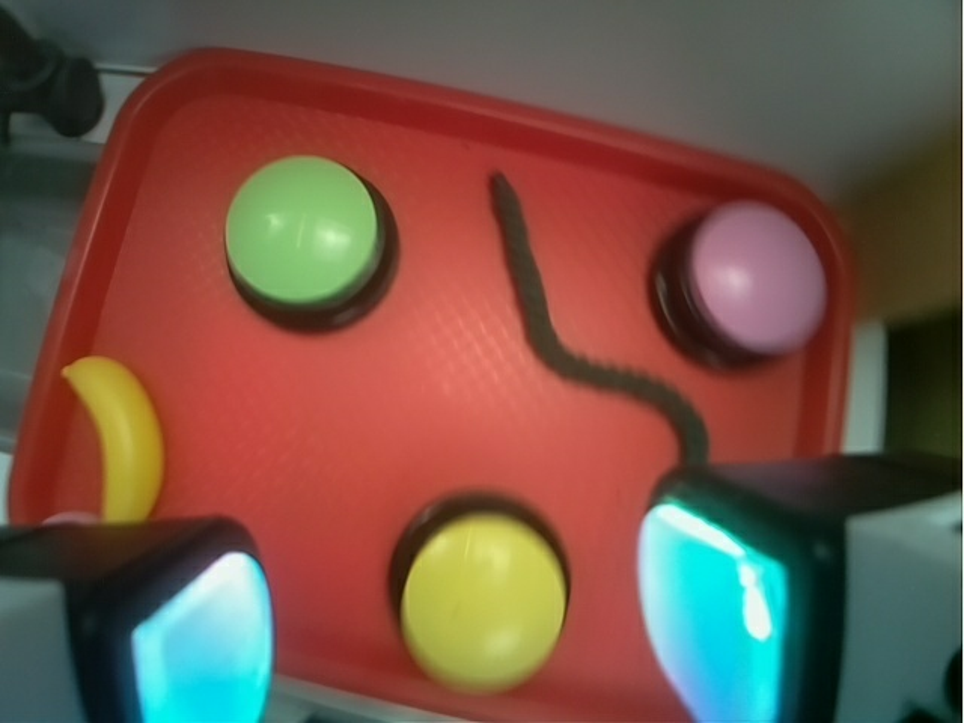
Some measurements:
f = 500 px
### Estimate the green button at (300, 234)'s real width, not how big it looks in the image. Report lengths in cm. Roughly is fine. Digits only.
7

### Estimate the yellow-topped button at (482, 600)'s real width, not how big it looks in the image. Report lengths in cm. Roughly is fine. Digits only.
8

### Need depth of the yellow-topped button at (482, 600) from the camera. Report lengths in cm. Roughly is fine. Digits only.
21

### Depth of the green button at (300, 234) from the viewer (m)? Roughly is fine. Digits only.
0.23

